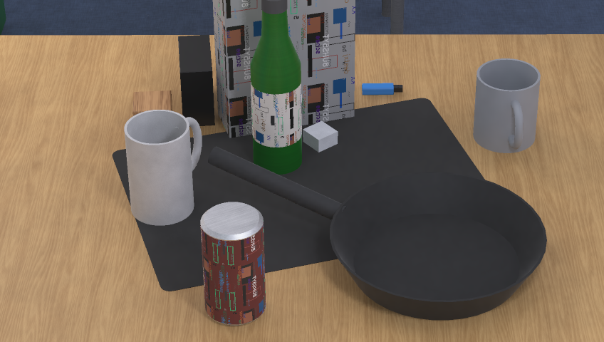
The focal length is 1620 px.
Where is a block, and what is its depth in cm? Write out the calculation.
Location: (320, 136)
Endpoints: (306, 143), (334, 129)
Apparent span = √((334 - 306)² + (143 - 129)²) = 31 px
True span ≈ 3.9 cm
Distance from the camera = focal length × true span / apparent span = 1620 × 3.9 / 31 = 203.8 cm
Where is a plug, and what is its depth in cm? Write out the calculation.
Location: (381, 88)
Endpoints: (362, 89), (402, 89)
Apparent span = 402 - 362 = 40 px
True span ≈ 5.3 cm
Distance from the camera = focal length × true span / apparent span = 1620 × 5.3 / 40 = 214.7 cm
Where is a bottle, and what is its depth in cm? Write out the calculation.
Location: (276, 94)
Endpoints: (251, 87), (301, 86)
Apparent span = √((301 - 251)² + (87 - 86)²) = 50 px
True span ≈ 5.9 cm
Distance from the camera = focal length × true span / apparent span = 1620 × 5.9 / 50 = 191.2 cm
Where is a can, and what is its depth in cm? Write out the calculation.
Location: (233, 263)
Endpoints: (230, 202), (236, 325)
Apparent span = √((236 - 230)² + (325 - 202)²) = 123 px
True span ≈ 13.3 cm
Distance from the camera = focal length × true span / apparent span = 1620 × 13.3 / 123 = 175.2 cm
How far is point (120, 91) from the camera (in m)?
2.130
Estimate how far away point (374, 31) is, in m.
3.853
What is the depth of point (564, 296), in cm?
177.2
